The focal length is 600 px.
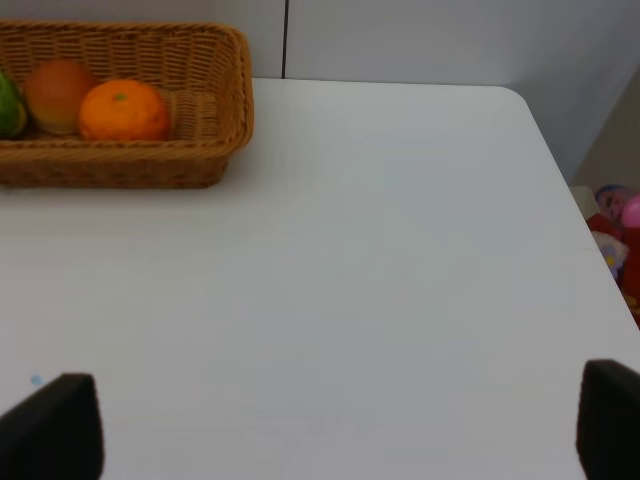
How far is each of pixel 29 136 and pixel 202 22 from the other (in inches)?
7.60

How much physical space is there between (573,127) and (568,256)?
0.290m

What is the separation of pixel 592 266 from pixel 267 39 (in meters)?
0.383

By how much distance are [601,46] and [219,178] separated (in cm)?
44.2

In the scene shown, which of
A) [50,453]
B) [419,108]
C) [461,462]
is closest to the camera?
[50,453]

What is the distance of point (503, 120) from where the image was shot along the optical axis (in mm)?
651

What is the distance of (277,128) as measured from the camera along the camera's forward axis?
611mm

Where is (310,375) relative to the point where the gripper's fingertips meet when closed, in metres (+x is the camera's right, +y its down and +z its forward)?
(-0.011, 0.062, 0.305)

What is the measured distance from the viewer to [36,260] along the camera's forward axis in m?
0.474

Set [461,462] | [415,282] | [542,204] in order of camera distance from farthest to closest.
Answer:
[542,204]
[415,282]
[461,462]

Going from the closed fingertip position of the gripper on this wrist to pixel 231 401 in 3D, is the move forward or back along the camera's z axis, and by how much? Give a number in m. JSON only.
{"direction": "forward", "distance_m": 0.287}

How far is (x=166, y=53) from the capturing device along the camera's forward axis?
59.6 centimetres

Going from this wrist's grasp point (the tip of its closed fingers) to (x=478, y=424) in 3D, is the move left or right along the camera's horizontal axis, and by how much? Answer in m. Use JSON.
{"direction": "right", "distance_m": 0.103}

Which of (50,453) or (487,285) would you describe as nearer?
(50,453)

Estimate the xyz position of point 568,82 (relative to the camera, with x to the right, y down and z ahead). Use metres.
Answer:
(0.284, -0.184, 0.695)

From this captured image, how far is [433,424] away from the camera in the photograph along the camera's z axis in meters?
0.407

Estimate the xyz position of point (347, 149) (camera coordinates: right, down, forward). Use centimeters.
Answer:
(2.8, -9.4, 59.8)

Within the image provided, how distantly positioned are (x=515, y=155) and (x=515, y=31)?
13.7cm

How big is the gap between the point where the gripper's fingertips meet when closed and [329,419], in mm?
297

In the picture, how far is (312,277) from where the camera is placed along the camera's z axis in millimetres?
484

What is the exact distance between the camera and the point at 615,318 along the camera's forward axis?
48.1 cm

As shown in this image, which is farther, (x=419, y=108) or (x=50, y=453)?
(x=419, y=108)

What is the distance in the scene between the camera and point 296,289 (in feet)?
1.557

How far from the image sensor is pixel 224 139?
48.2 cm

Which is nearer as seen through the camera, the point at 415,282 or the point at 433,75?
the point at 415,282

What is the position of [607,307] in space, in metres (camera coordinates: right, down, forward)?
(0.231, 0.051, 0.487)

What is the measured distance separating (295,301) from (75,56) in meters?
0.334
